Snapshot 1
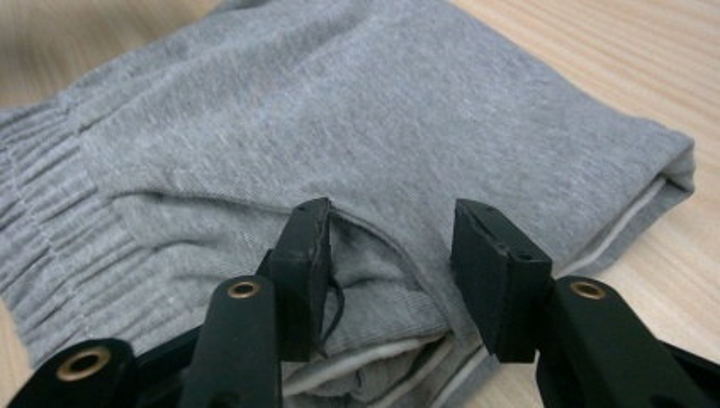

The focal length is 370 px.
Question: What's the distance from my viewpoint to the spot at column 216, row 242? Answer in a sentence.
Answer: The camera is separated from the spot at column 216, row 242 by 97 mm.

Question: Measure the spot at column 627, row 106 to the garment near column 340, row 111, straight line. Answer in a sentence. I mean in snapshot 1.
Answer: The spot at column 627, row 106 and the garment near column 340, row 111 sit about 135 mm from each other.

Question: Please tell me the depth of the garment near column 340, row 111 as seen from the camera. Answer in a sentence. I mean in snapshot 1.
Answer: From the lens, the garment near column 340, row 111 is about 123 mm away.

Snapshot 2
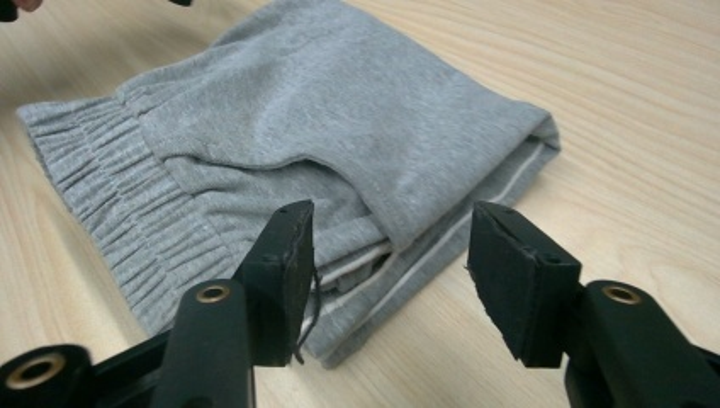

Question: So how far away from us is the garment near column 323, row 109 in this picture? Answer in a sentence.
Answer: The estimated depth of the garment near column 323, row 109 from the camera is 190 mm.

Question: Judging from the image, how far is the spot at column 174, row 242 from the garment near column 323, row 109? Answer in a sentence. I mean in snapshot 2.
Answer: The distance from the spot at column 174, row 242 to the garment near column 323, row 109 is 96 mm.

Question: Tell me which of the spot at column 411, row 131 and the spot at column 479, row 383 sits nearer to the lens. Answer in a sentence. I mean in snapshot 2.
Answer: Of the spot at column 411, row 131 and the spot at column 479, row 383, the lower depth value goes to the spot at column 479, row 383.

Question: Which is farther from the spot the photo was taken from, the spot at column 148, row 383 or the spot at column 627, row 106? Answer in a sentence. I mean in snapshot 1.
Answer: Measured from the camera, the farther of the spot at column 148, row 383 and the spot at column 627, row 106 is the spot at column 627, row 106.

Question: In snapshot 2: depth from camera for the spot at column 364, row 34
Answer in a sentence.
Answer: From the lens, the spot at column 364, row 34 is about 222 mm away.

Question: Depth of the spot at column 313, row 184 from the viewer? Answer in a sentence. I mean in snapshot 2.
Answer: Measured from the camera, the spot at column 313, row 184 is 172 mm away.

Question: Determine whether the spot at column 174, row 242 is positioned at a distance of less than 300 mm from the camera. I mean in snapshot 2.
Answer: Yes.

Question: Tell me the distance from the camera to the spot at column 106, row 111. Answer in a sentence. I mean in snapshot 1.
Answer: The camera sees the spot at column 106, row 111 at a depth of 125 mm.

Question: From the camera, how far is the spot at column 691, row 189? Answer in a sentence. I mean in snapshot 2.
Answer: In camera coordinates, the spot at column 691, row 189 has a depth of 177 mm.

